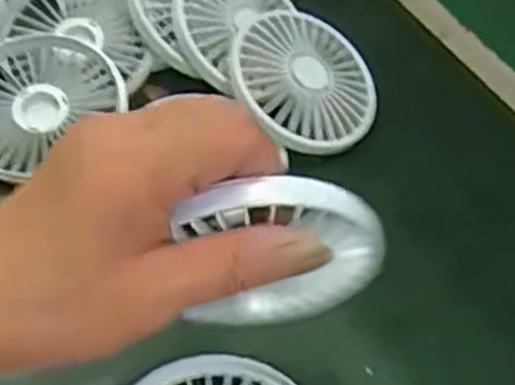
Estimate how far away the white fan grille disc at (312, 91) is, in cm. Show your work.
Edges: (230, 81), (374, 81)
Physical span ≈ 8.1 cm
Span in pixels = 374 − 230 = 144 px
Focal length ≈ 780 px
Depth = focal length × physical span / span in pixels = 780 × 8.1 / 144 = 43.9 cm
